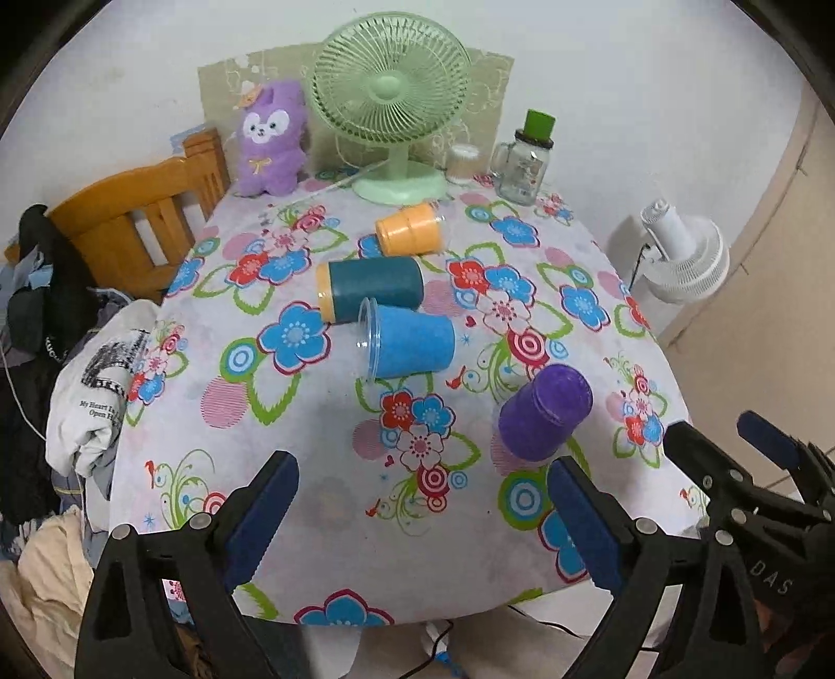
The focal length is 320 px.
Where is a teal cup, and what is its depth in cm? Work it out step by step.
Pixel: (373, 288)
Endpoints: (319, 295), (422, 280)
Apparent size = √((422 - 319)² + (295 - 280)²) = 104 px
True size ≈ 10.7 cm
Distance from the camera = focal length × true size / apparent size = 320 × 10.7 / 104 = 32.9 cm
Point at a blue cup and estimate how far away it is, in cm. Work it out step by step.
Pixel: (410, 345)
Endpoints: (405, 308), (413, 373)
Apparent size = √((413 - 405)² + (373 - 308)²) = 65 px
True size ≈ 5.9 cm
Distance from the camera = focal length × true size / apparent size = 320 × 5.9 / 65 = 29.0 cm
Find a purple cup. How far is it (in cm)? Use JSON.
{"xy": [542, 418], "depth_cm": 22.8}
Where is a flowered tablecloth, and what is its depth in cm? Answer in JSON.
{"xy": [324, 470], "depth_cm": 25.9}
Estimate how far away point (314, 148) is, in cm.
51.6
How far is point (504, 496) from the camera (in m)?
0.26
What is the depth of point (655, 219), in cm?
56.0
